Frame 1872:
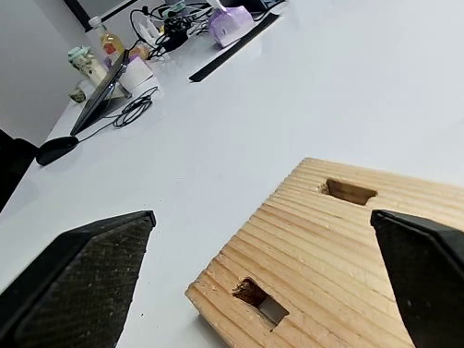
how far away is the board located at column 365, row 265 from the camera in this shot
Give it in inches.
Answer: 5.3 inches.
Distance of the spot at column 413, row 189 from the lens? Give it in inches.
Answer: 6.1 inches.
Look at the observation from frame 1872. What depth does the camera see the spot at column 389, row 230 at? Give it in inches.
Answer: 3.2 inches.
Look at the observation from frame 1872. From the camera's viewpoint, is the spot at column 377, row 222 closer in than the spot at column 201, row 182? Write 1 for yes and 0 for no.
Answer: 1
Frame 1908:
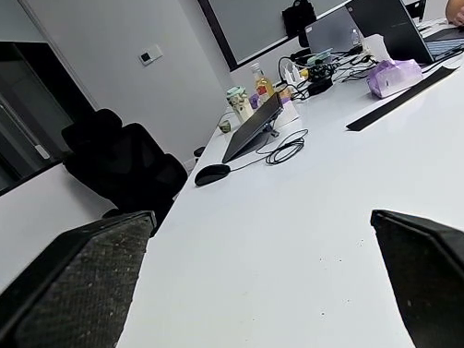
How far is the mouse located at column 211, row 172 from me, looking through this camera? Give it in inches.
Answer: 30.3 inches.
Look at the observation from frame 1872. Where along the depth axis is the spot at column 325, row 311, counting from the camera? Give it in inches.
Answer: 5.0 inches.
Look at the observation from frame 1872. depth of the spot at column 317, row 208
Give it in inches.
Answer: 7.0 inches.
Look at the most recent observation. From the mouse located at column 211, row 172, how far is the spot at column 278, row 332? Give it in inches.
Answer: 21.6 inches.
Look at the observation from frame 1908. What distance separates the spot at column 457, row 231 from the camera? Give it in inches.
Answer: 2.4 inches.
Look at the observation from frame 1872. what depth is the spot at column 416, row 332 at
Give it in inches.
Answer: 2.6 inches.
